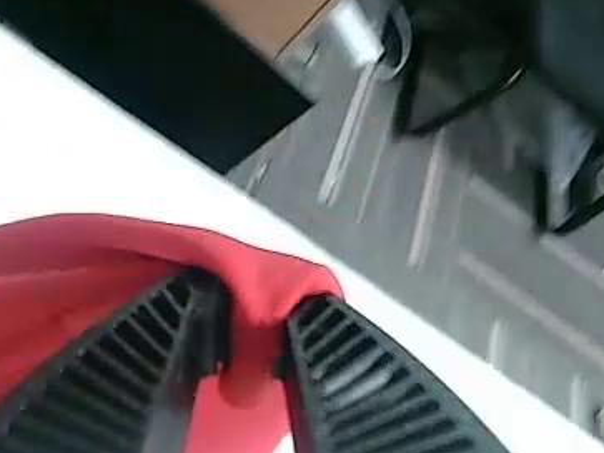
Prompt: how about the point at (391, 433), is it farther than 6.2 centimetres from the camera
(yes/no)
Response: Yes.

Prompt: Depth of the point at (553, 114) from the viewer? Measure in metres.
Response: 2.004 metres.

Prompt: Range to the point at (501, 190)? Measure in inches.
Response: 70.4 inches.

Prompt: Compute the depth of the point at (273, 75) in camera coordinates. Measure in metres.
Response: 1.008 metres.

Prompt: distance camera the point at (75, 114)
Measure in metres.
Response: 0.385 metres.

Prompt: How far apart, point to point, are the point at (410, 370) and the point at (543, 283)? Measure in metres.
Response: 1.689 metres.

